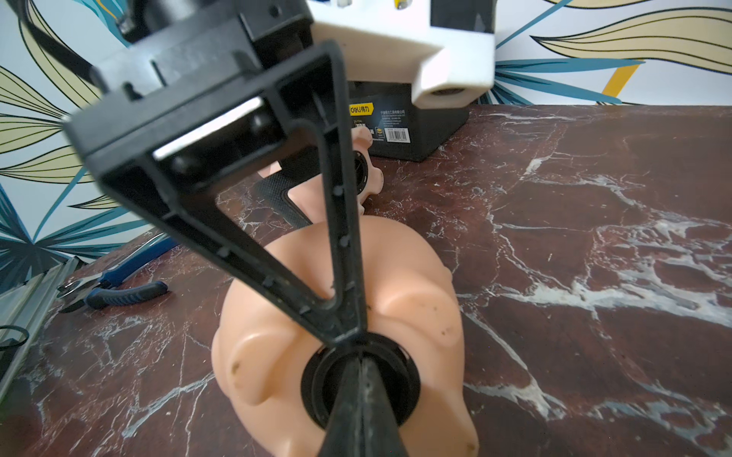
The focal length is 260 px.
I want to know how far the black round plug near column 318, row 388 is from the camera. Measure in m. Answer in JSON.

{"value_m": 0.089}

depth from camera for point column 530, row 157
Measure in m. Answer in JSON.

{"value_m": 0.295}

farther from camera: point column 170, row 399 or point column 329, row 361? Answer in JSON.

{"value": "point column 170, row 399"}

Calculate the distance from point column 170, row 399 to the black round plug near column 318, row 388. Measure in m. Answer in JSON.

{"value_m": 0.185}

Is it point column 61, row 390 or point column 392, row 299 that's closer to the camera? Answer in JSON.

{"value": "point column 392, row 299"}

is point column 439, row 373 more distant from the lens than point column 134, row 431
Answer in JSON.

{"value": false}

Next, the distance between point column 134, row 431 and point column 439, row 373. Measure in m. Answer in JSON.

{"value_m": 0.234}

